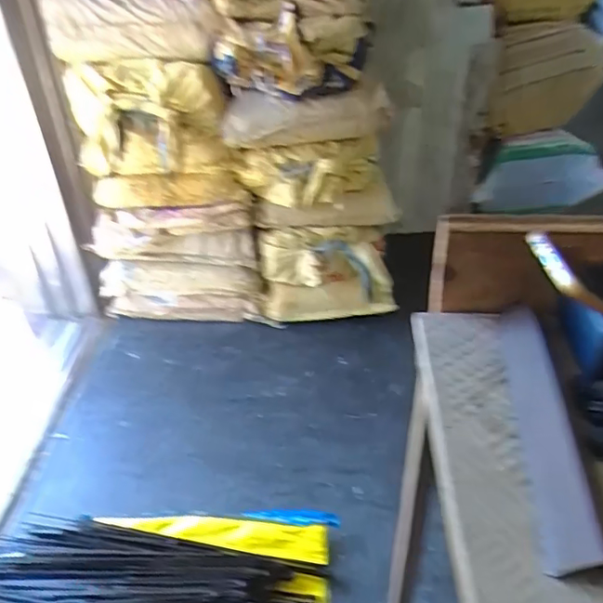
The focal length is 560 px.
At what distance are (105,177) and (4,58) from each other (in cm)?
36.9

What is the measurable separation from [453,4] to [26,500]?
1.940 m

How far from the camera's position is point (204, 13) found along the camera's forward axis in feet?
4.354

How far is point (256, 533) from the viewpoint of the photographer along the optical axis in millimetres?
1199

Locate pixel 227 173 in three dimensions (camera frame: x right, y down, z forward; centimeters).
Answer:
(-21.2, -36.9, 161.0)

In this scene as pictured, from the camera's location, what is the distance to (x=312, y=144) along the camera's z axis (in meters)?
1.551

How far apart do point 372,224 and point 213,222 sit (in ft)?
1.570

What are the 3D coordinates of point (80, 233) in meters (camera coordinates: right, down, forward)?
(-0.658, -0.203, 1.700)

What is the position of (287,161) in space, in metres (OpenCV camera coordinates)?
(-0.039, -0.401, 1.589)

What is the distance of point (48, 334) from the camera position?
1943 millimetres

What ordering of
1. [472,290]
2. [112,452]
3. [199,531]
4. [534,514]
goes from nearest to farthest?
[534,514]
[472,290]
[199,531]
[112,452]

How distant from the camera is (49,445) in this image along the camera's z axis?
1.464 meters

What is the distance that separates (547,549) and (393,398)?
1.211m

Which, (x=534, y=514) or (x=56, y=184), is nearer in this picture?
(x=534, y=514)

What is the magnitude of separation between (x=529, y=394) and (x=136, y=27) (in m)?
1.362

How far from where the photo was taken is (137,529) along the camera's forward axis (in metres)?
1.228

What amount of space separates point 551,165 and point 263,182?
1.291m

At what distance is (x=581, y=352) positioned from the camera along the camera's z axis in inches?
16.89

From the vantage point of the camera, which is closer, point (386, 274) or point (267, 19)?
point (267, 19)

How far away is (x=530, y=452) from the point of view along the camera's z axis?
394 mm

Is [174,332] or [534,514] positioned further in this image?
[174,332]

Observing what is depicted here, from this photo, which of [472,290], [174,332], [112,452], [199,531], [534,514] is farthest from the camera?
[174,332]

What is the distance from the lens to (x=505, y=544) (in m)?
0.342
